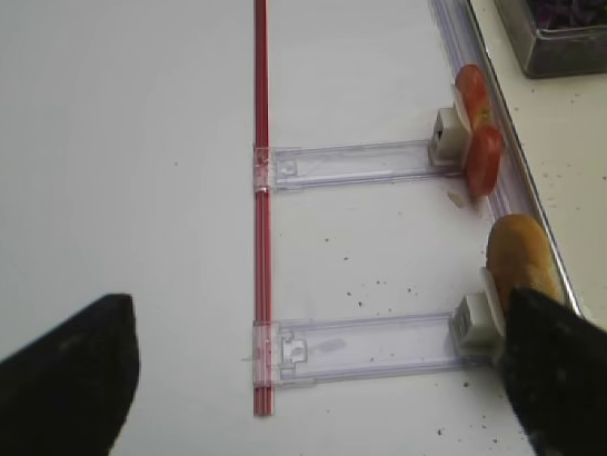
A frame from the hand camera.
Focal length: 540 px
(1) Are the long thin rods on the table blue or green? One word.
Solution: Red
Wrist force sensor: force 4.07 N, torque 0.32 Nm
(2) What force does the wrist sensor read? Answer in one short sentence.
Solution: The wrist sensor reads a force of 4.07 N.
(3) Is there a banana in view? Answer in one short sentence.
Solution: No, there is no banana in view.
(4) Can you tell how far the point at pixel (478, 131) is from the camera?
Solution: 34.6 centimeters
(5) Find the depth of the spot at pixel (140, 191).
Solution: 40.5 centimeters
(6) From where this photo was taken, how far away is the spot at pixel (29, 324)?
Solution: 35.8 centimeters
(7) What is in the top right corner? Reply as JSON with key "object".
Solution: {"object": "metal container"}
